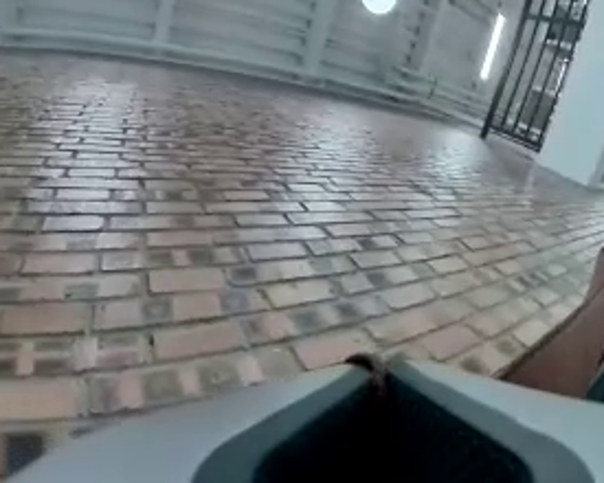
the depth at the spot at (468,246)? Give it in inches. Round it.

Around 32in.

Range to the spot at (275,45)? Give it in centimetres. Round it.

Around 392cm.

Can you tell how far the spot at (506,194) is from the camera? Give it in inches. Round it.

Around 55in.

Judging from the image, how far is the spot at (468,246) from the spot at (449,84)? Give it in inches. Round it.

Around 215in.

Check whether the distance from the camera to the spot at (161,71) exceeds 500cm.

Nope.

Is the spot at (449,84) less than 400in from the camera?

Yep.

